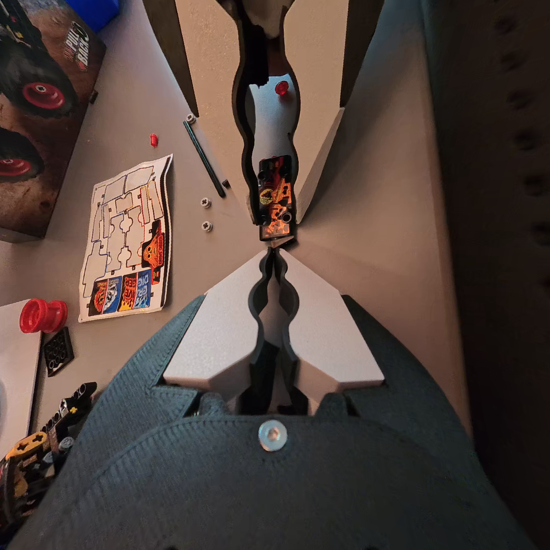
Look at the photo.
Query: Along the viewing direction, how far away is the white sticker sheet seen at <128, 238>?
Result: 21.0 centimetres.
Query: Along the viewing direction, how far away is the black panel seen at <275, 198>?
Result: 15.4 centimetres.
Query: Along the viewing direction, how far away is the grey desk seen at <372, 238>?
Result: 13.5 centimetres.
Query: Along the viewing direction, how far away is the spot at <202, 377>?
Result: 6.4 centimetres.
